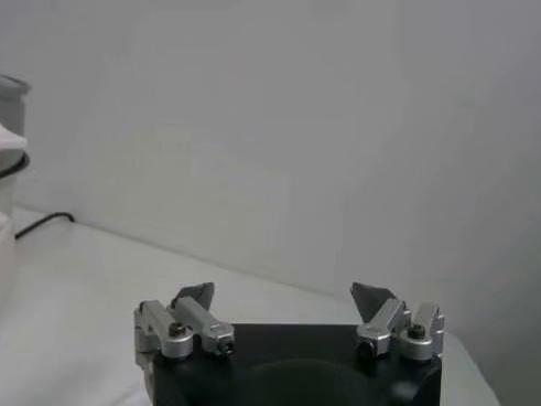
Pixel 298,102 closer than 12in to the lens? no
Pixel 502,215 closer than 10in to the lens? no
Pixel 233,88 closer than 13in to the lens? no
